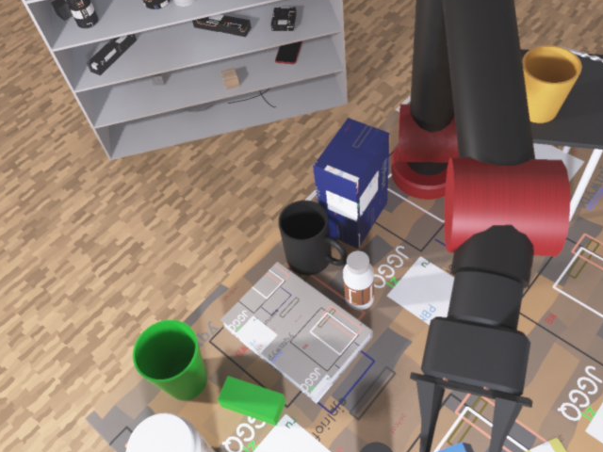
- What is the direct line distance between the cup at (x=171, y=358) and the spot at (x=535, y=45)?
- Approx. 203.2 cm
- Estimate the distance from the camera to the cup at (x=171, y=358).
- Approx. 86.9 cm
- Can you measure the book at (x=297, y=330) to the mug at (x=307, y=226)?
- Approx. 17.1 cm
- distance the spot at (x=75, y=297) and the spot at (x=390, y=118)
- Approx. 126.1 cm
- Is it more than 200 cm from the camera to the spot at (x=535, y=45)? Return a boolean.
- True
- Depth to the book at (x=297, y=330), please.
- Approx. 87.6 cm
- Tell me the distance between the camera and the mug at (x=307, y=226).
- Approx. 96.3 cm
